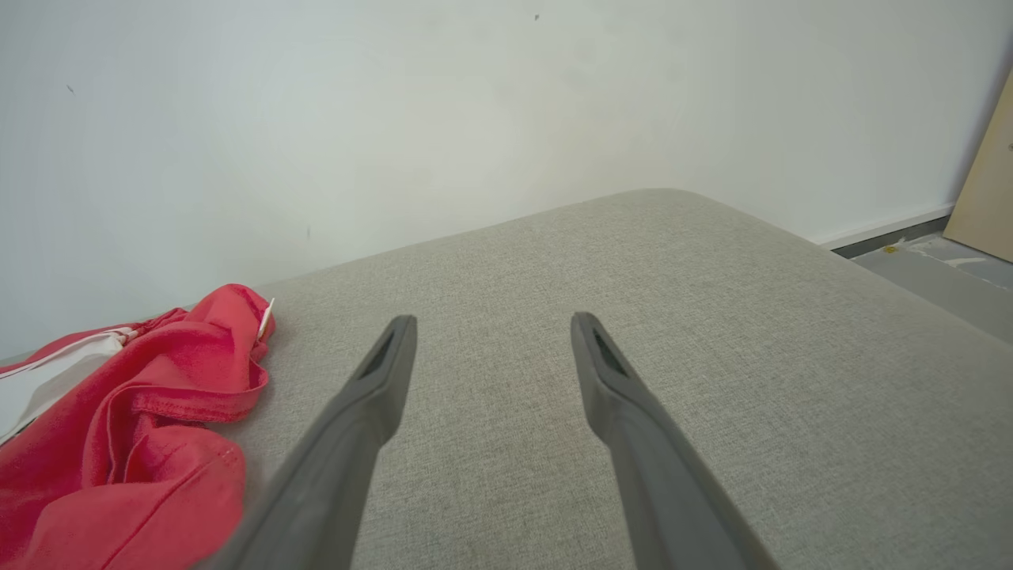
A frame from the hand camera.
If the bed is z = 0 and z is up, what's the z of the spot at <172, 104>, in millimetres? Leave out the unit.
165
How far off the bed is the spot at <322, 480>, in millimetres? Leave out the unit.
111
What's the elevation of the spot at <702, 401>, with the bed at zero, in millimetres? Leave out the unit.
0
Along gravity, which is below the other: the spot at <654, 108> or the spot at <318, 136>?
spot at <654, 108>
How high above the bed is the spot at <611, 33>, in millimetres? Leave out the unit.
153
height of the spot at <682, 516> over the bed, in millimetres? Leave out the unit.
101
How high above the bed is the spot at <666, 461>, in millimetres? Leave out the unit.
101
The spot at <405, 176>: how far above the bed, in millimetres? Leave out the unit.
25
